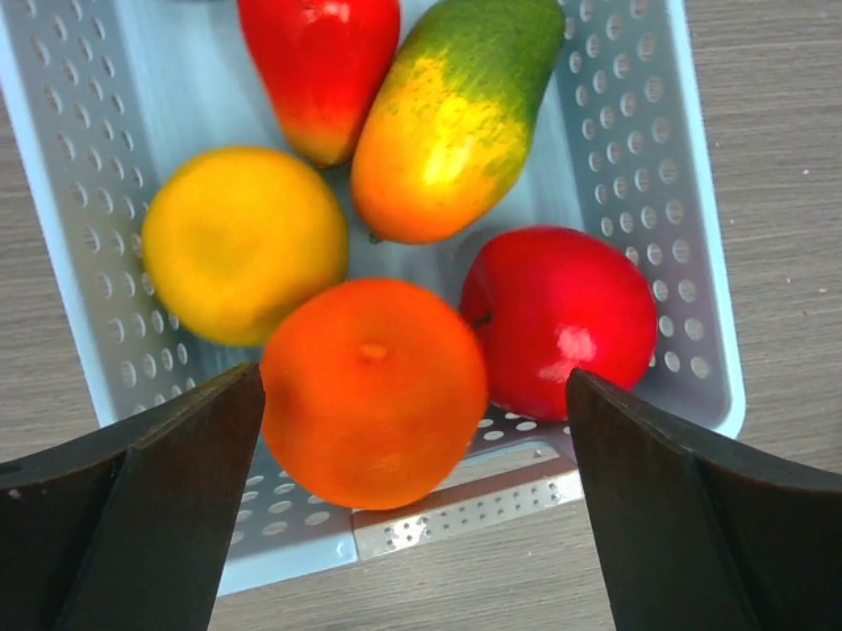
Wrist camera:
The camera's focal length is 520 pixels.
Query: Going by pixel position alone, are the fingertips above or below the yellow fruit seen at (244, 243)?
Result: below
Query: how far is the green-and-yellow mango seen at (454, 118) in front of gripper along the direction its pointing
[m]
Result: 0.090 metres
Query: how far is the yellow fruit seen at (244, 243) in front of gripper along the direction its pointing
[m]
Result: 0.051 metres
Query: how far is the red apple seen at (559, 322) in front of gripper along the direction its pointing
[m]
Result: 0.031 metres
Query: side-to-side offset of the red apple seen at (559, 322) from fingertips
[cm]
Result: right: 5.0 centimetres
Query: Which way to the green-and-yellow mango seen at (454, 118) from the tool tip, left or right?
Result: right
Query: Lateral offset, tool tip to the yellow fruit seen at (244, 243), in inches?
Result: left: 2.3 inches
